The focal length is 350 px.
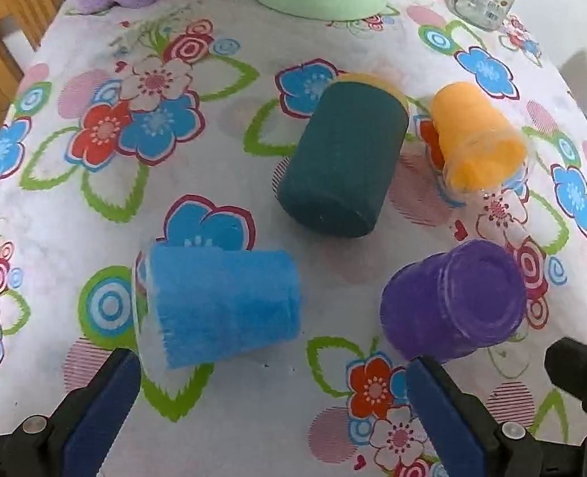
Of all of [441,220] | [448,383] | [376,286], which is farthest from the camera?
[441,220]

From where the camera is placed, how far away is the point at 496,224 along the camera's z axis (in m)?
0.26

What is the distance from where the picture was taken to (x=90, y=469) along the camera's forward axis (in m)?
0.06

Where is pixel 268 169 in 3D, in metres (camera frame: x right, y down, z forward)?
(-0.018, -0.051, 0.256)

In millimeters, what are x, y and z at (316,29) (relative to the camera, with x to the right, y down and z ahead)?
(28, -223, 325)

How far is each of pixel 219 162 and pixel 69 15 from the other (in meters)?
0.35

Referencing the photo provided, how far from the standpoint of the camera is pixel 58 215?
228mm

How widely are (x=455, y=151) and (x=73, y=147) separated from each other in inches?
11.98

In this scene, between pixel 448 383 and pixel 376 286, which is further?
pixel 376 286

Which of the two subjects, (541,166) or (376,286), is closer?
(376,286)

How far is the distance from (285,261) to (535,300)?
0.705ft

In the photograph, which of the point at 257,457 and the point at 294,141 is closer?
the point at 257,457

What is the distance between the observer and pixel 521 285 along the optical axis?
0.502ft

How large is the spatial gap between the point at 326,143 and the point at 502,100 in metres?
0.26

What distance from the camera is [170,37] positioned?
30.9 centimetres

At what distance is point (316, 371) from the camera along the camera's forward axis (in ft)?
0.68

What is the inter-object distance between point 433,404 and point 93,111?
330 mm

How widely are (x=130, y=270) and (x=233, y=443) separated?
0.437 feet

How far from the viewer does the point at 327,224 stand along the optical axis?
21.8cm

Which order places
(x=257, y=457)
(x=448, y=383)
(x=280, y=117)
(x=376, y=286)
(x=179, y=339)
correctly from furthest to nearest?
(x=280, y=117) → (x=376, y=286) → (x=257, y=457) → (x=179, y=339) → (x=448, y=383)

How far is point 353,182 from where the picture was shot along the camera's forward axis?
0.653 ft

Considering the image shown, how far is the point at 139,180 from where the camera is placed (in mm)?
244

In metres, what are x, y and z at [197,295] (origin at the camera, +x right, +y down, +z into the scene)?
(-0.044, 0.026, 0.154)
